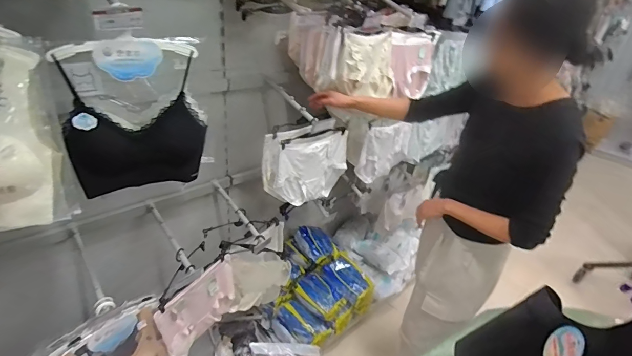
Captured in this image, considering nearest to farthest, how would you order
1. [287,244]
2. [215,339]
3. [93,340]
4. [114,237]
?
[93,340], [114,237], [215,339], [287,244]

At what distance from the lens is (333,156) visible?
139.8 centimetres

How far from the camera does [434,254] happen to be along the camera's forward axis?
1255mm

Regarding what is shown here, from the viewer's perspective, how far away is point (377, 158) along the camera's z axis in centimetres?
168.2

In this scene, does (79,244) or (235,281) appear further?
(235,281)

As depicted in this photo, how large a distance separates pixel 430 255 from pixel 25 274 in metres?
1.31

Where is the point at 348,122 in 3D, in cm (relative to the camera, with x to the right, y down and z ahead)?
(14.0, -24.5, 158.8)

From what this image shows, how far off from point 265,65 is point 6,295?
1150 mm

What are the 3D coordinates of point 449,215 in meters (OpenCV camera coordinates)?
(0.419, 0.118, 1.149)

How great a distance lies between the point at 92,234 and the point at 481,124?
4.286 ft

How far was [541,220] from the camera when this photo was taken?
3.151ft

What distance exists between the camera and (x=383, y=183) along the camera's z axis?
212.2 cm

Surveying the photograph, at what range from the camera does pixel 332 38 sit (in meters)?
1.22

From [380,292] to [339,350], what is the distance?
0.41m

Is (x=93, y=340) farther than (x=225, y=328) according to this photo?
No

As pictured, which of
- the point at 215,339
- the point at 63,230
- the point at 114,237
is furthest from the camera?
the point at 215,339

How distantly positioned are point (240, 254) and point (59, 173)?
2.595 feet

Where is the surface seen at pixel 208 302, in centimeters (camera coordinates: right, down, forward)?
(-37.8, 43.9, 126.4)

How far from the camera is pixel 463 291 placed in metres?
1.20

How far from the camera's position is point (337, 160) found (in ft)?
4.63

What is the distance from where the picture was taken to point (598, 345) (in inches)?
12.43

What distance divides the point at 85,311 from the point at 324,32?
130.4cm

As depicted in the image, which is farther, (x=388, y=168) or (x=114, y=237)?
(x=388, y=168)
